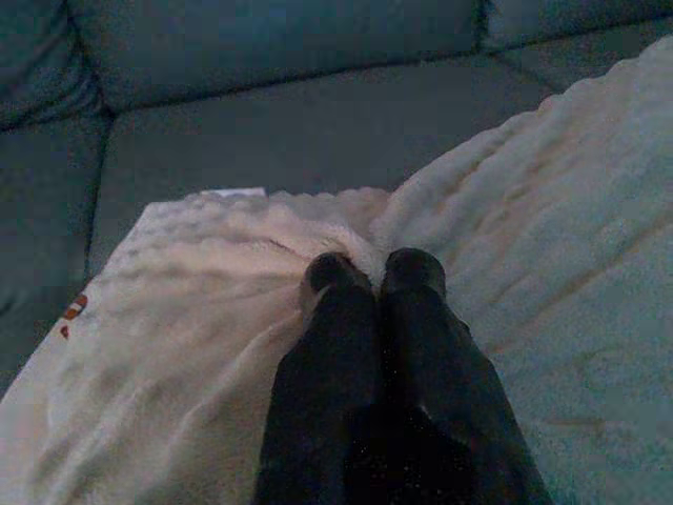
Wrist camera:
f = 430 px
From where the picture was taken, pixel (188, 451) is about 3.0 inches away.
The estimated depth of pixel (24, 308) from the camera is 12.5 inches.
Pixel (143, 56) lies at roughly 20.1 inches from the camera.
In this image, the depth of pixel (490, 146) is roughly 6.0 inches.
